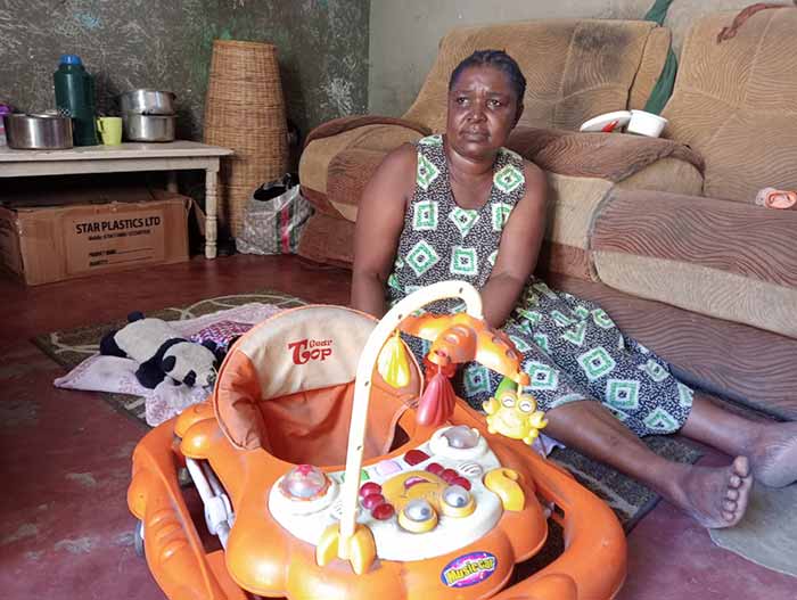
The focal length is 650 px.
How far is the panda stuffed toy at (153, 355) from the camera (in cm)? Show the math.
Edges: (106, 334), (213, 383)
Physical size ≈ 26.4 cm
Size in pixels = √((213 - 106)² + (383 - 334)²) = 118 px
Distance from the camera = focal length · physical size / size in pixels = 650 · 26.4 / 118 = 145.4 cm
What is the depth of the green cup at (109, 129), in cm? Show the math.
Edges: (109, 116), (109, 146)
Physical size ≈ 10.6 cm
Size in pixels = 146 - 116 = 30 px
Distance from the camera = focal length · physical size / size in pixels = 650 · 10.6 / 30 = 229.7 cm
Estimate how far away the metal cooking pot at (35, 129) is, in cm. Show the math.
Edges: (6, 131), (72, 132)
Physical size ≈ 21.1 cm
Size in pixels = √((72 - 6)² + (132 - 131)²) = 66 px
Distance from the camera = focal length · physical size / size in pixels = 650 · 21.1 / 66 = 207.8 cm
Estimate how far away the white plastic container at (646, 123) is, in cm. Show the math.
Edges: (628, 119), (665, 127)
Physical size ≈ 10.7 cm
Size in pixels = √((665 - 628)² + (127 - 119)²) = 38 px
Distance from the camera = focal length · physical size / size in pixels = 650 · 10.7 / 38 = 183.0 cm
